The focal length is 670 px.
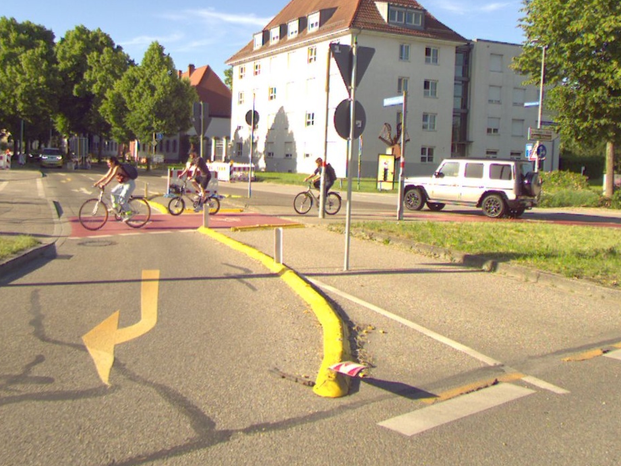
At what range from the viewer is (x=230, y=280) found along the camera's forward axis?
8638mm

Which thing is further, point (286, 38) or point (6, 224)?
point (286, 38)

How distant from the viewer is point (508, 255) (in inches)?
426

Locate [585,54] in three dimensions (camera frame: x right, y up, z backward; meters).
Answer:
(11.06, 7.02, -28.38)

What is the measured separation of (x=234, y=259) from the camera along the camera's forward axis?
1049cm

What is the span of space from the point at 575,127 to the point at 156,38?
38.3 meters

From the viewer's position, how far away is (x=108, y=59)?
7329cm

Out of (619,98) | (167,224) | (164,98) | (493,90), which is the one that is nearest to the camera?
(167,224)

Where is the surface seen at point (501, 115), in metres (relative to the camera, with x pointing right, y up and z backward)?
(16.73, 10.05, -61.32)

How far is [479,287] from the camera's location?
8.86m

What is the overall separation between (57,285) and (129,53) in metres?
72.3

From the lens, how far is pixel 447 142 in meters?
58.5

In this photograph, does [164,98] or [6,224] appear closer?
[6,224]

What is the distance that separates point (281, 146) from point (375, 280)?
55208 millimetres

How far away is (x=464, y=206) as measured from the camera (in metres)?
27.7

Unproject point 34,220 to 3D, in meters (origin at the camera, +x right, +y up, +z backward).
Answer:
(-6.47, 0.24, -15.05)

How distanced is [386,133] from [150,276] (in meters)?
48.0

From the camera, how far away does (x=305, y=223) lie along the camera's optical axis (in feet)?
52.8

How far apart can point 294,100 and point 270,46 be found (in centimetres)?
652

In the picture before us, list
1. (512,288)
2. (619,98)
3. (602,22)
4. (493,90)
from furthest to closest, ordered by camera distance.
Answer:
(493,90) → (619,98) → (602,22) → (512,288)

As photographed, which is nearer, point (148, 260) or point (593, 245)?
point (148, 260)

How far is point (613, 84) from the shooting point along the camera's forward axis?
30.4 metres

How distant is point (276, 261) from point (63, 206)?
11699mm
